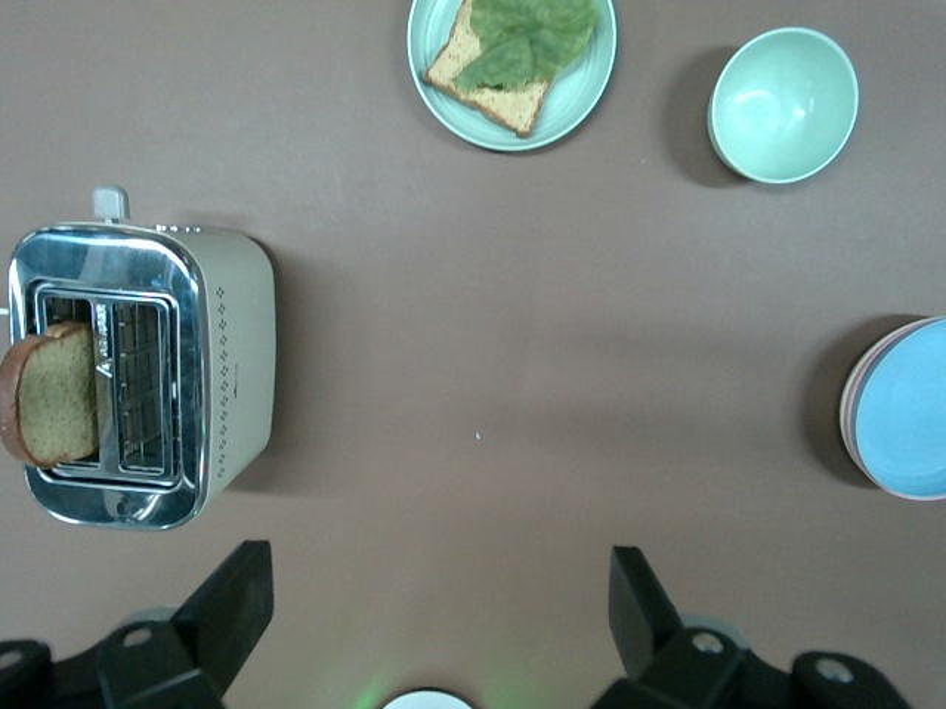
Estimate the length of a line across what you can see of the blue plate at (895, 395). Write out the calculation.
Real size ≈ 17.2 cm
Opposite edges: (894, 334), (894, 492)
Size in pixels = 492 - 334 = 158 px
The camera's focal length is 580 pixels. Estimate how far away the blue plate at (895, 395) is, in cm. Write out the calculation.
Depth = focal length · real size / size in pixels = 580 · 17.2 / 158 = 63.1 cm
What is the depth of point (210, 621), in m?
0.117
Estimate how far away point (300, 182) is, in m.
0.587
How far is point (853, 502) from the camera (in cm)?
65.3
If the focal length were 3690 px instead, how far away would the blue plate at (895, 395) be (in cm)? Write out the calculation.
Depth = focal length · real size / size in pixels = 3690 · 17.2 / 158 = 401.7 cm
